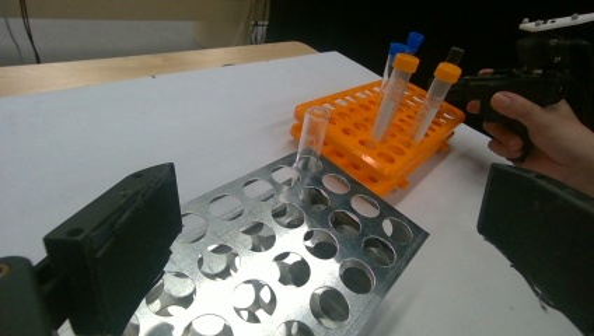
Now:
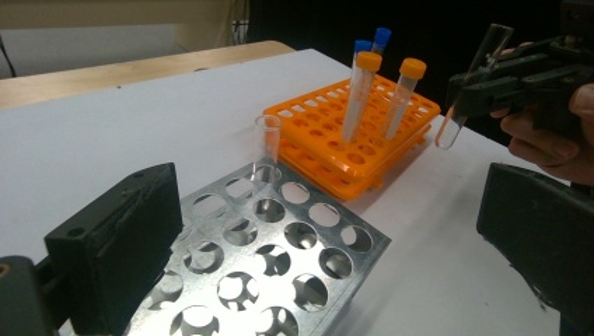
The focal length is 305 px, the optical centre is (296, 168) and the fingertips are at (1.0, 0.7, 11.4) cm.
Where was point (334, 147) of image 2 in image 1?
[364, 145]
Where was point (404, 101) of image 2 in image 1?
[433, 105]
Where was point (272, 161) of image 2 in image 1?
[312, 153]
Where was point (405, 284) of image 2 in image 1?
[432, 283]
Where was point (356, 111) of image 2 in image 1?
[389, 111]
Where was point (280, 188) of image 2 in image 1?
[321, 179]
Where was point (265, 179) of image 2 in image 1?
[306, 169]
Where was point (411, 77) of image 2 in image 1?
[445, 81]
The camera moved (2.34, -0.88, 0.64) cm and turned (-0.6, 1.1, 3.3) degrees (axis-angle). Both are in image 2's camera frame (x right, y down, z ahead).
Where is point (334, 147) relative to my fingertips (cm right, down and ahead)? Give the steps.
Match in image 1: (364, 145)
Lens distortion: small
With the camera's turn undone = (364, 145) rotated by (0.6, -1.1, -3.3) degrees = (356, 138)
Shift in x = 356 - 334 = 22 px
Pixels from centre = 356 - 296 = 60 px
Depth = (focal length * move right - pixels from centre * move ahead) / shift = (305 * 2.34 - 60 * 0.64) / 22 = (713.7 - 38.4) / 22 = 675.3 / 22 = 30.7 cm
Right of the camera = (x - centre x) * depth / focal length = (334 - 296) * 30.7 / 305 = 3.8 cm
Down from the camera = (y - centre y) * depth / focal length = (147 - 168) * 30.7 / 305 = -2.1 cm
Offset = (right, down, depth) - fingertips = (3.8, -2.1, 30.7) - (1.0, 0.7, 11.4) = (2.8, -2.8, 19.3) cm
Between the fingers? no
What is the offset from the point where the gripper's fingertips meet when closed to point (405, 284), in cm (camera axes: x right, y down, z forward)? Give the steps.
Match in image 1: (432, 283)
Lens distortion: small
With the camera's turn undone = (432, 283) rotated by (0.6, -1.1, -3.3) degrees = (431, 271)
Shift in x = 431 - 405 = 26 px
Pixels from centre = 431 - 296 = 135 px
Depth = (focal length * move right - pixels from centre * move ahead) / shift = (305 * 2.34 - 135 * 0.64) / 26 = (713.7 - 86.4) / 26 = 627.3 / 26 = 24.1 cm
Right of the camera = (x - centre x) * depth / focal length = (405 - 296) * 24.1 / 305 = 8.6 cm
Down from the camera = (y - centre y) * depth / focal length = (284 - 168) * 24.1 / 305 = 9.2 cm
Offset = (right, down, depth) - fingertips = (8.6, 9.2, 24.1) - (1.0, 0.7, 11.4) = (7.6, 8.5, 12.7) cm
Between the fingers? no
